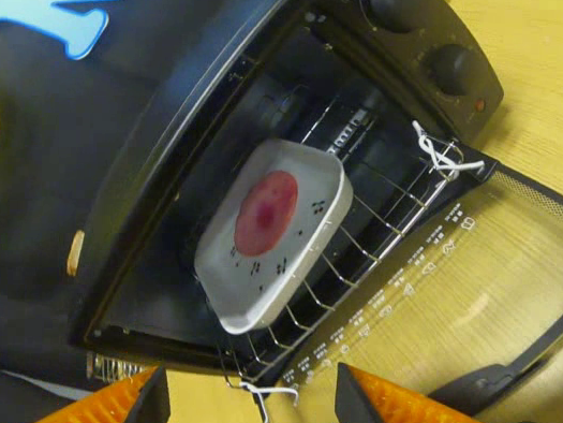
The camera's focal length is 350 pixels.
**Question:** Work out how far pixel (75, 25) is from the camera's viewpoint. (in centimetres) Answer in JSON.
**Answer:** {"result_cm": 47.3}

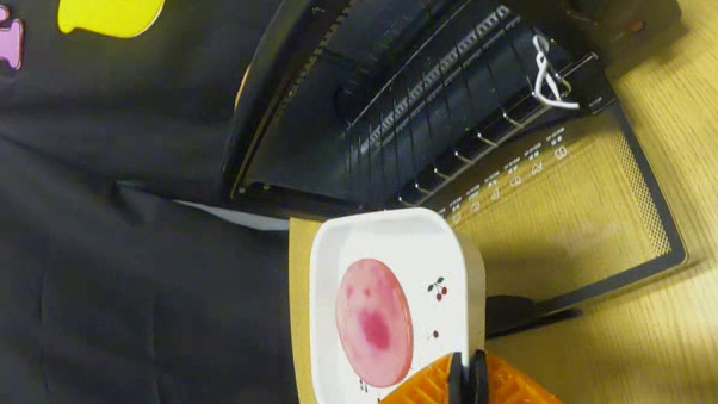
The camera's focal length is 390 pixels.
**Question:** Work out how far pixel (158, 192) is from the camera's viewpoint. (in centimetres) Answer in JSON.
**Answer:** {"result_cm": 101.7}

